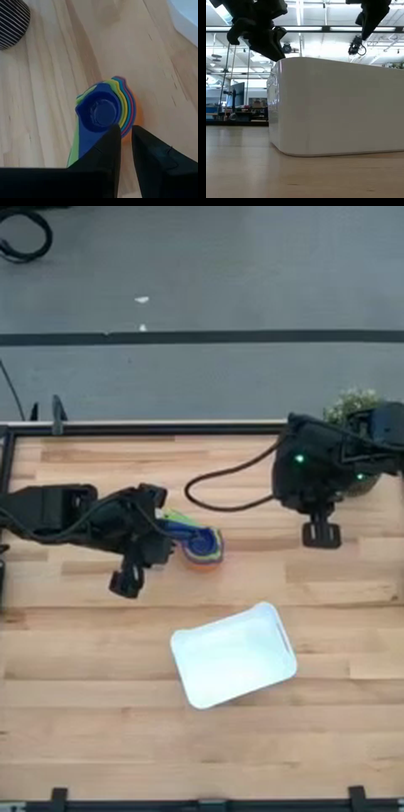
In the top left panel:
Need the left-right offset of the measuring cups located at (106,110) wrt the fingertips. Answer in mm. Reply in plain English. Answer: Measured sideways from the fingers, the position of the measuring cups located at (106,110) is 19 mm to the left.
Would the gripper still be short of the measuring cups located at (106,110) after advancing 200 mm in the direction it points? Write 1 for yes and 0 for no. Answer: 0
